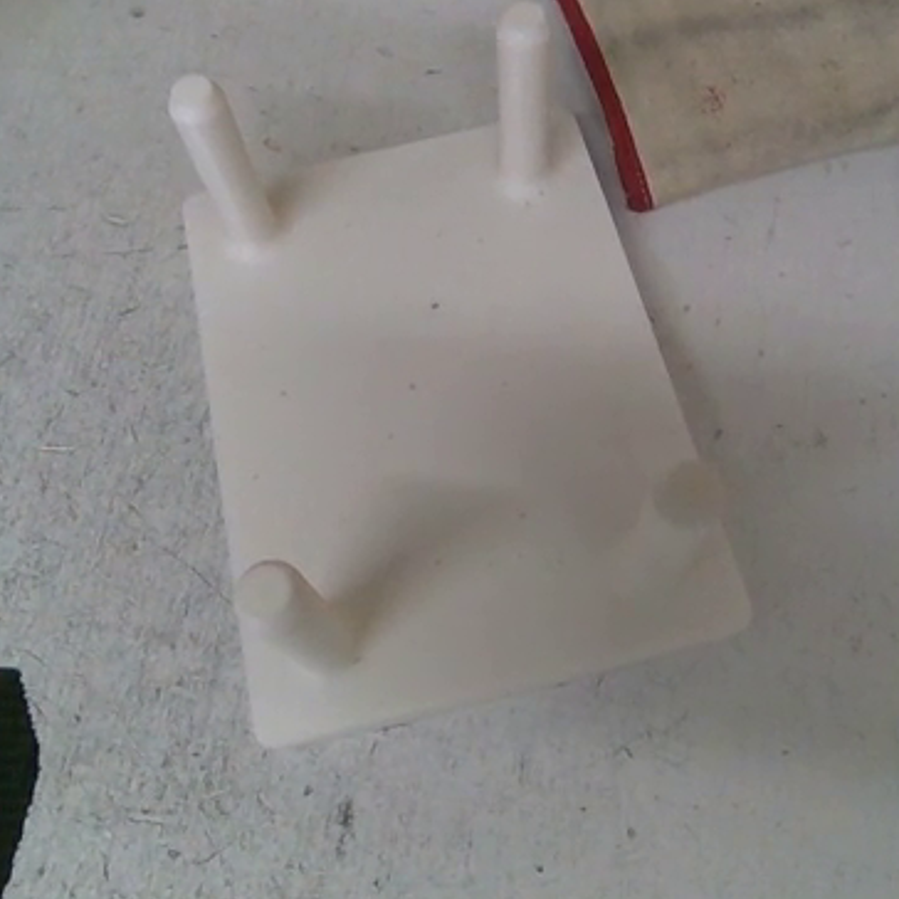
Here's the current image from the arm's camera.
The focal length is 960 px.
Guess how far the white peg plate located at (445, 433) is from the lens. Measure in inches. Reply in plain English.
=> It's about 9.7 inches away.
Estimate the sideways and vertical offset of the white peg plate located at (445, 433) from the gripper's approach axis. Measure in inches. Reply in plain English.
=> Move 0.2 inches to the left and 2.0 inches down.
